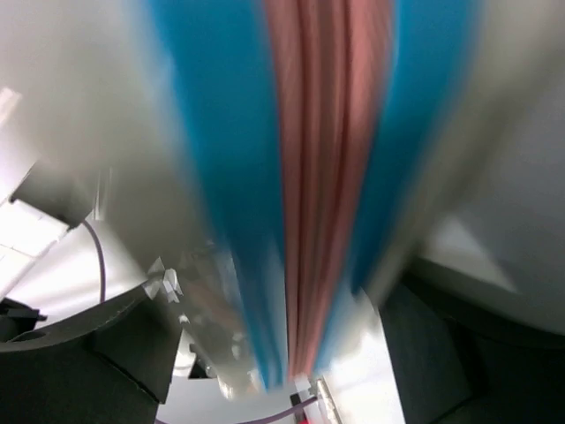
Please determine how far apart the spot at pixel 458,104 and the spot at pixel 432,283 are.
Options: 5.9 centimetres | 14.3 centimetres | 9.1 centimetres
5.9 centimetres
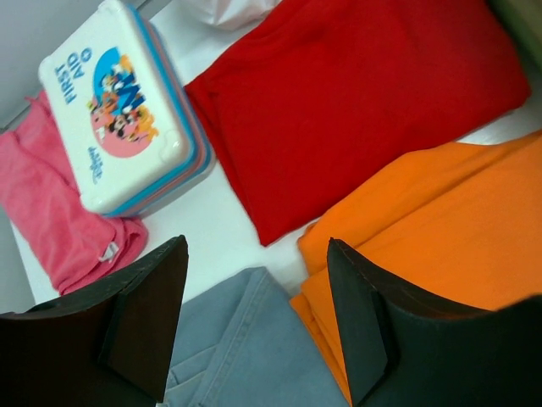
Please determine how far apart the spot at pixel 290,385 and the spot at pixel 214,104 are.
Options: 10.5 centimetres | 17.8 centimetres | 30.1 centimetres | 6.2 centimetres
30.1 centimetres
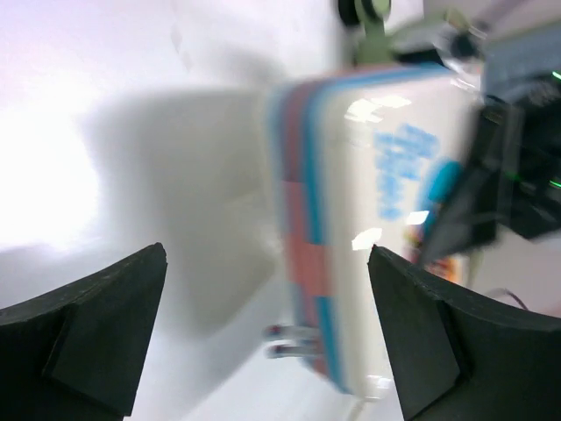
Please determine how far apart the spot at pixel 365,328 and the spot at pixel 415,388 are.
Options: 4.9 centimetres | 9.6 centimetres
9.6 centimetres
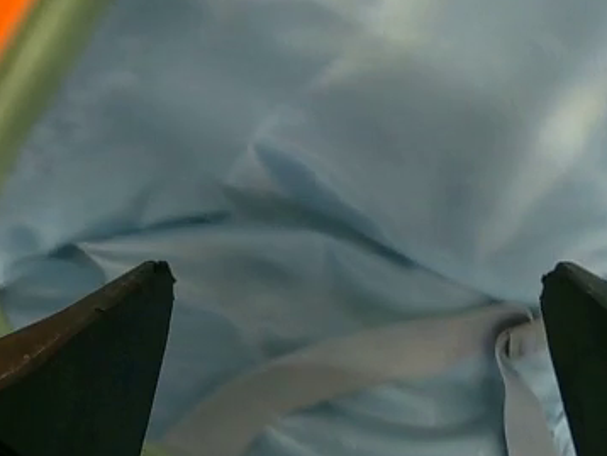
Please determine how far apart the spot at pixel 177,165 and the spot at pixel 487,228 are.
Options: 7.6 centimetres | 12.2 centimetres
12.2 centimetres
